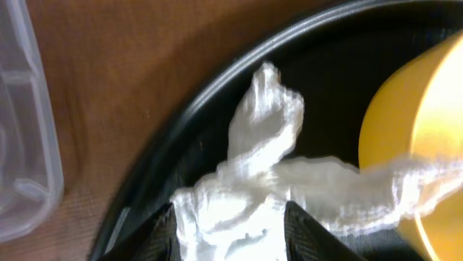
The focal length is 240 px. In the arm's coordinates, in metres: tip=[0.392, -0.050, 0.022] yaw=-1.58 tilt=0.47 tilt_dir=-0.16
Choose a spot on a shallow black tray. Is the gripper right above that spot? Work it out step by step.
Shallow black tray: at (336, 54)
Spot straight below the gripper: (228, 206)
Error right in the image: about 0.060 m
Error up in the image: about 0.077 m
Image right, in the arm's axes = (cos(yaw), sin(yaw)) = (cos(-1.58), sin(-1.58)) = (-0.009, -1.000)
Image up, in the arm's axes = (-sin(yaw), cos(yaw)) = (1.000, -0.009)
Move = error right * image right + error up * image up = 0.060 * (-0.009, -1.000) + 0.077 * (1.000, -0.009) = (0.076, -0.061) m
New position = tip + move = (0.392, -0.050) + (0.076, -0.061) = (0.468, -0.111) m
Length of the move = sqrt(0.076^2 + (-0.061)^2) = 0.097 m
Lined up (within 0.02 m)? 0.097 >= 0.02, so no
